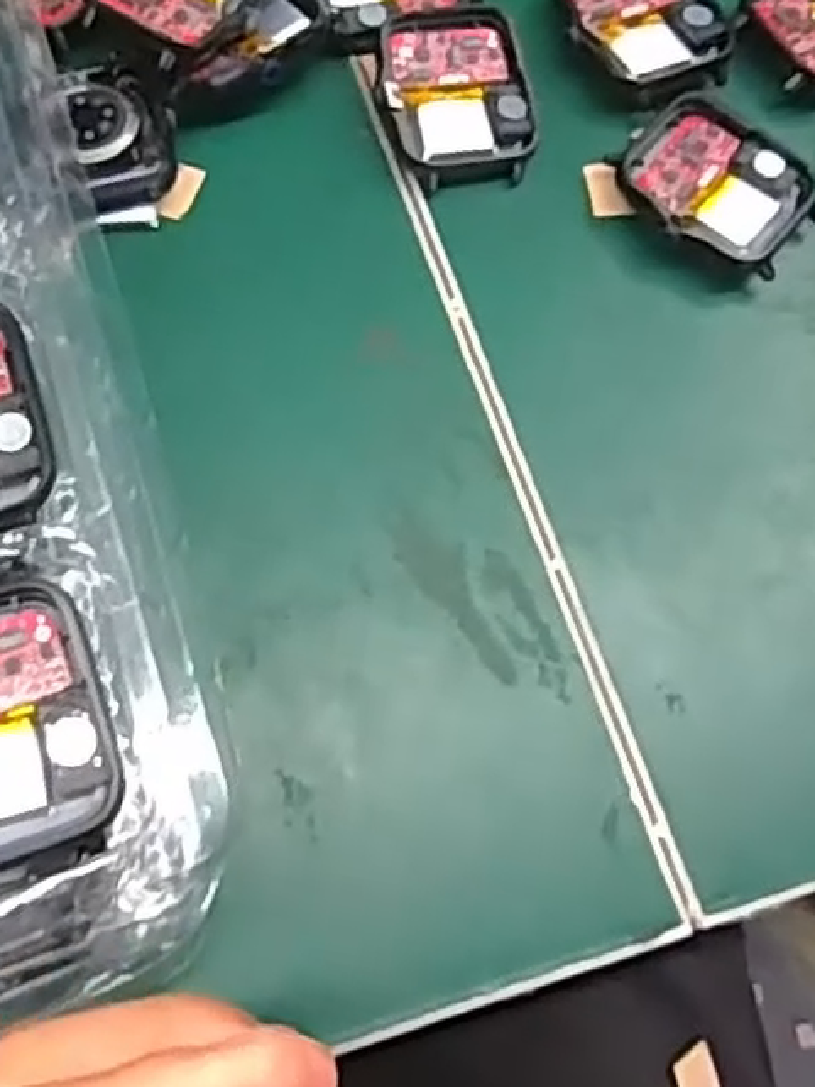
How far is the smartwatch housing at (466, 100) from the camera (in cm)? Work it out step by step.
Edges: (428, 13), (429, 196)
Physical size ≈ 4.6 cm
Size in pixels = √((429 − 428)² + (196 − 13)²) = 183 px
Focal length ≈ 1190 px
Depth = focal length × physical size / size in pixels = 1190 × 4.6 / 183 = 29.9 cm
